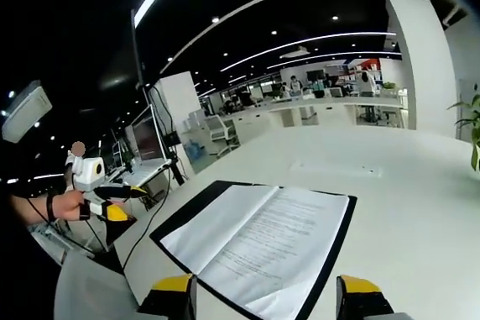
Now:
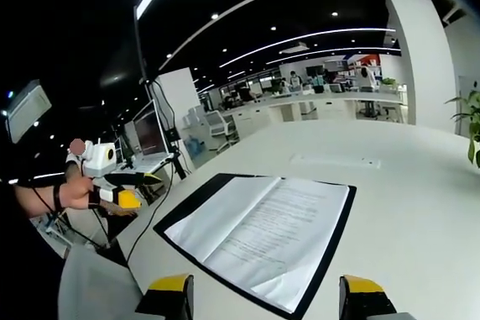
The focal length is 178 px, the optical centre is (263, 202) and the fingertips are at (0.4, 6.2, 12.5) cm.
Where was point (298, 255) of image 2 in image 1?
[295, 271]
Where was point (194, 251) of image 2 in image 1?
[189, 263]
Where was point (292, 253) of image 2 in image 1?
[288, 268]
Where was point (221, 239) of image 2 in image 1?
[216, 251]
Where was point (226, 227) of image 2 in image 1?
[222, 238]
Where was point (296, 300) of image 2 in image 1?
[291, 317]
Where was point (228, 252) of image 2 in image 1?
[223, 265]
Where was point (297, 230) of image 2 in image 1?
[294, 243]
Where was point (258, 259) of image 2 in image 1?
[253, 273]
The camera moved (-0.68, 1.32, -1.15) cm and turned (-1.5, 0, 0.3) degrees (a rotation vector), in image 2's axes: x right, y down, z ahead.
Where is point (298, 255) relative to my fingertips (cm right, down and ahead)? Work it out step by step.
Match in image 1: (295, 271)
Lens distortion: too large to triangulate
Estimated depth ≈ 26.3 cm
Right of the camera ≈ 5.5 cm
Down from the camera ≈ 8.3 cm
Offset = (right, down, depth) − fingertips = (5.5, 8.3, 26.3) − (0.4, 6.2, 12.5) = (5.1, 2.1, 13.8) cm
Between the fingers? no
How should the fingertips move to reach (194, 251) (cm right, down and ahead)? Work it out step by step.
Match in image 1: (189, 263)
Lens distortion: too large to triangulate
Estimated depth ≈ 33.6 cm
Right of the camera ≈ -14.2 cm
Down from the camera ≈ 10.2 cm
Offset = (right, down, depth) − fingertips = (-14.2, 10.2, 33.6) − (0.4, 6.2, 12.5) = (-14.6, 4.0, 21.1) cm
Between the fingers? no
